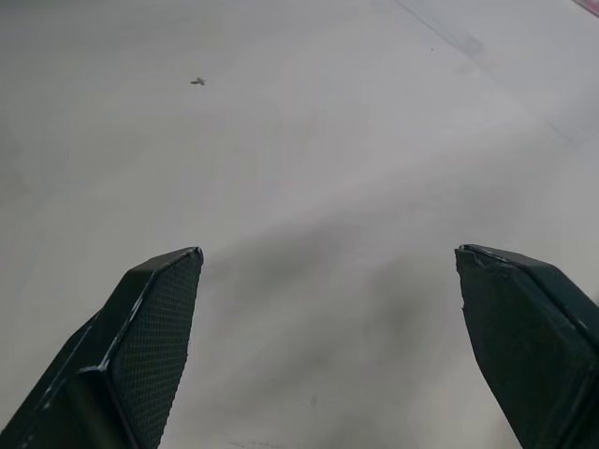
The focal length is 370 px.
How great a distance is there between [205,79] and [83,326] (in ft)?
0.689

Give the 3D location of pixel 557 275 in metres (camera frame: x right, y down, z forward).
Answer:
(0.051, 0.010, 0.070)

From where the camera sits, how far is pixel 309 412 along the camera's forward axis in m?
0.128

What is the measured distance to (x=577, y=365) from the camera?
0.185ft

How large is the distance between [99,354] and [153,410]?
0.060ft

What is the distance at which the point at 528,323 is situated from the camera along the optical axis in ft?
0.218

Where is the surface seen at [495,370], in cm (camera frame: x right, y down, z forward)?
(4.2, 3.1, 7.7)

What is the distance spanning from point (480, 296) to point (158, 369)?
0.071 m

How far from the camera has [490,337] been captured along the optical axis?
0.079 m

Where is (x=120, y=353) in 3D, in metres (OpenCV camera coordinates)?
(-0.028, 0.021, 0.059)

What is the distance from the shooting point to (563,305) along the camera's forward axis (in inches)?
2.49

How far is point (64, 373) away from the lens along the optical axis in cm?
5.7

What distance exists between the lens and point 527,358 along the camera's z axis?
0.220 feet

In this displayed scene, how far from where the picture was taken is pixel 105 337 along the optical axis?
0.200 ft

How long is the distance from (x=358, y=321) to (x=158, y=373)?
9.9 centimetres

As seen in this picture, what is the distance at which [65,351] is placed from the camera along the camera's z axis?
6.1cm

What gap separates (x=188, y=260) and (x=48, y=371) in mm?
39
